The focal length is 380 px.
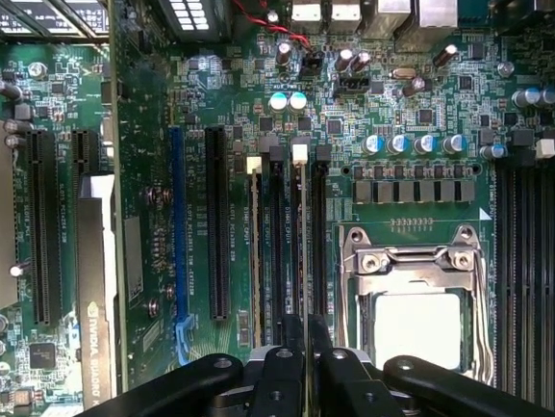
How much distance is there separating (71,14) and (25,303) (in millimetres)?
134

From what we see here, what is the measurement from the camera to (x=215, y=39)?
0.180 metres

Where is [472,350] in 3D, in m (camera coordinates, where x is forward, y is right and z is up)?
(0.188, 0.098, -0.071)

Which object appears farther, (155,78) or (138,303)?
(155,78)

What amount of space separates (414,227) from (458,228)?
23 mm

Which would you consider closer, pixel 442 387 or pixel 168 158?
pixel 442 387

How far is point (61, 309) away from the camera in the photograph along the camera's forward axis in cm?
18.0

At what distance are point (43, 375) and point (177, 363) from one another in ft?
0.222

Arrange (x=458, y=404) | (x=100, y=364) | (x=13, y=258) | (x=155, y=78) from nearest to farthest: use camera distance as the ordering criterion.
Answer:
1. (x=458, y=404)
2. (x=100, y=364)
3. (x=155, y=78)
4. (x=13, y=258)

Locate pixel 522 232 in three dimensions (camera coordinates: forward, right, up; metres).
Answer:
(0.189, 0.123, -0.012)

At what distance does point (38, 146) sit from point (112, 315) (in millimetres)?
101

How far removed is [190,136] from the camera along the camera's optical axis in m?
0.183

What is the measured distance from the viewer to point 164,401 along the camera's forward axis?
0.083 m

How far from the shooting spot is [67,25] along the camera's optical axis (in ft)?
0.588

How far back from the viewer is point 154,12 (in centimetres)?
14.8

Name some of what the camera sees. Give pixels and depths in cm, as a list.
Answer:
- motherboard (429,99): 18.8 cm
- CPU socket (415,294): 18.3 cm

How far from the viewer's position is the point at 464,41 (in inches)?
7.43

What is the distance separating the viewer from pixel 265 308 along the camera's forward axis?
0.184 m
